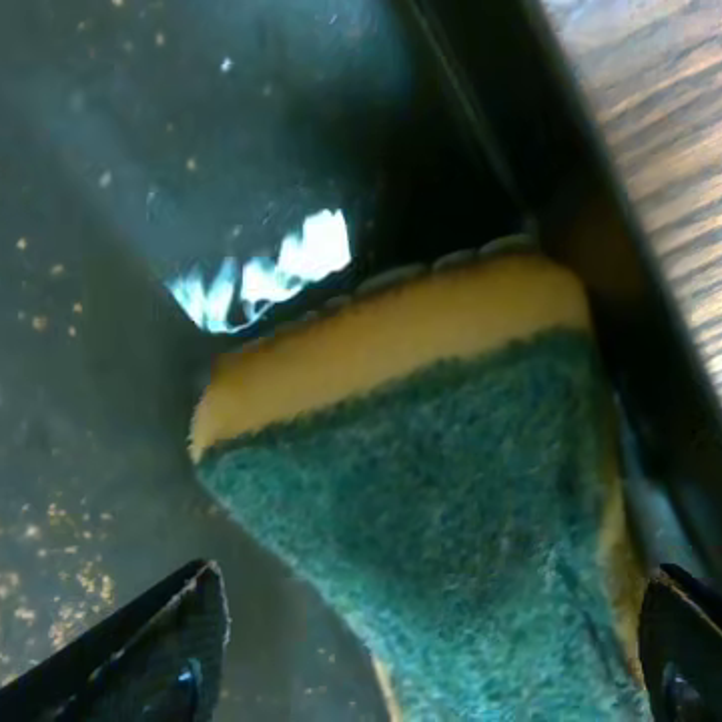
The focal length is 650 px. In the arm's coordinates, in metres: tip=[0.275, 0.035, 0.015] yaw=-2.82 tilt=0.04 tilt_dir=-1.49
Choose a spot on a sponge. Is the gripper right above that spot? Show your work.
Sponge: pixel (418, 462)
Where the gripper would land: (428, 597)
Error right in the picture ≈ -0.001 m
Error up in the picture ≈ 0.026 m
Picture right, in the arm's axes = (cos(yaw), sin(yaw)) = (cos(-2.82), sin(-2.82)) = (-0.949, -0.316)
Picture up, in the arm's axes = (-sin(yaw), cos(yaw)) = (0.316, -0.949)
Move = error right × picture right + error up × picture up = -0.001 × (-0.949, -0.316) + 0.026 × (0.316, -0.949) = (0.009, -0.024) m
New position = tip + move = (0.275, 0.035) + (0.009, -0.024) = (0.284, 0.011) m
Length of the move = √(0.009² + (-0.024)²) = 0.026 m
Lined up (within 0.02 m)? 0.026 ≥ 0.02, so no
